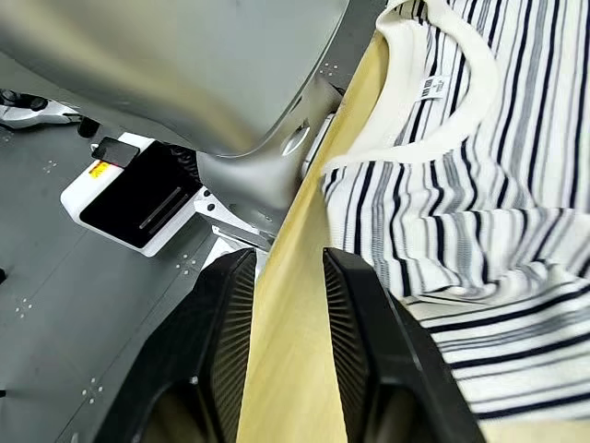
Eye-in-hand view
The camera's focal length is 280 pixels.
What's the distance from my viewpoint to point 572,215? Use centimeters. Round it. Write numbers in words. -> Thirteen centimetres.
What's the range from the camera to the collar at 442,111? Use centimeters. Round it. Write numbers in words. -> Seventeen centimetres.
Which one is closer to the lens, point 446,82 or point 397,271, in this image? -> Point 397,271.
